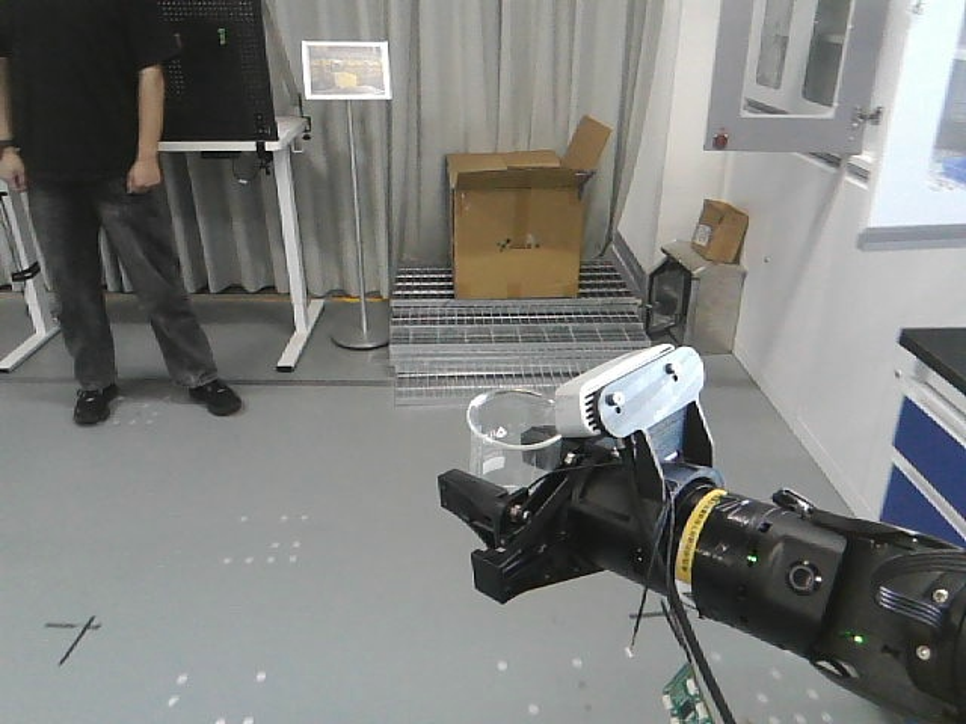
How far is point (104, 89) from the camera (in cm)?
214.4
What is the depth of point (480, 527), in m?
0.404
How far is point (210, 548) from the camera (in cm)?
195.6
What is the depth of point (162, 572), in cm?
187.2
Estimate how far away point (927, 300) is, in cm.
169.4
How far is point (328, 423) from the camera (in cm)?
244.2
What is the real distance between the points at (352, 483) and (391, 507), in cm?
14.9
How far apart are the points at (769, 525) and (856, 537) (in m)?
0.034
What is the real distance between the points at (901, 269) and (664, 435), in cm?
172.7
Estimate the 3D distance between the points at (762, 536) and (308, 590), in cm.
167.8
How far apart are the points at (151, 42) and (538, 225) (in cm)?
142.4
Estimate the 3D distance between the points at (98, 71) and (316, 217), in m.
1.281
